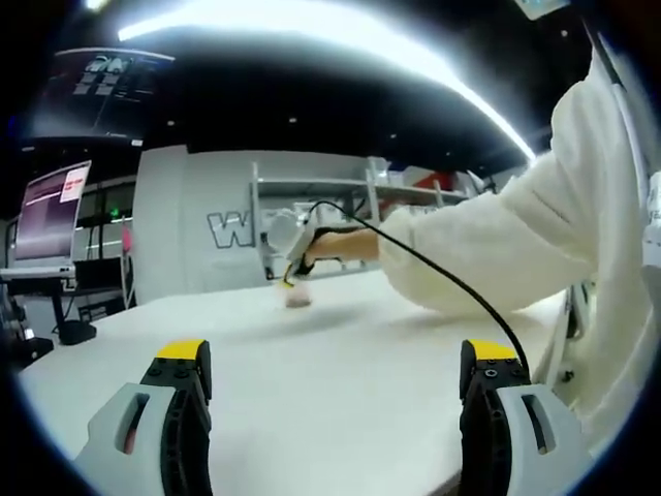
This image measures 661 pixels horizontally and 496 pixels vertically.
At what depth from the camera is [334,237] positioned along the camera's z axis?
1.180 ft

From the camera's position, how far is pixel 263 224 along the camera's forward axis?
2394mm

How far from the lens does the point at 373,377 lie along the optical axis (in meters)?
0.16

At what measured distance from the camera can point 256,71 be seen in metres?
1.61

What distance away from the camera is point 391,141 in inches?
132.74

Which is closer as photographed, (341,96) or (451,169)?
(341,96)

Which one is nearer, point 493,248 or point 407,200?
point 493,248

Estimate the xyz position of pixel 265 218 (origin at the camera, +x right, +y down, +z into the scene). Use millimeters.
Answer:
(-771, -362, 2421)

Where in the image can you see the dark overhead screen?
[103, 89]

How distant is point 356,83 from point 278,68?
0.94 m

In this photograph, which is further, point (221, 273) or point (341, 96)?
point (341, 96)

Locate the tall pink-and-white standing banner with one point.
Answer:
(50, 211)

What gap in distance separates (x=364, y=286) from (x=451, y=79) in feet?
8.69

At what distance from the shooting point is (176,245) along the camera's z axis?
214.4cm

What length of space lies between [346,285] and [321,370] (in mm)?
654

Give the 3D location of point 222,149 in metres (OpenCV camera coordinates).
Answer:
(-1.622, -1.476, 2.686)

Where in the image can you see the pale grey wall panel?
(195,233)

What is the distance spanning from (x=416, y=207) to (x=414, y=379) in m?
3.78

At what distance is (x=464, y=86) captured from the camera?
1.77m

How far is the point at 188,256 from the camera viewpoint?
2.29 meters
